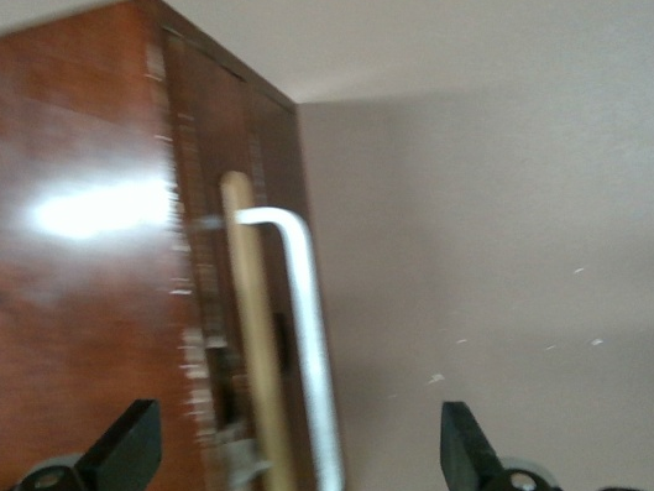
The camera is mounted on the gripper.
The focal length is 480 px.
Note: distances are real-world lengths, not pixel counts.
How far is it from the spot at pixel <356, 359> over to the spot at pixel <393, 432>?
~6.6 centimetres

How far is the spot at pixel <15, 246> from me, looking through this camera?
Depth: 21.2 centimetres.

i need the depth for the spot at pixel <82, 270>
The spot at pixel <82, 270> sits about 20.4 centimetres away.

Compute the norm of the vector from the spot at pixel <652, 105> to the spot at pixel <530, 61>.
Around 8.9 centimetres.

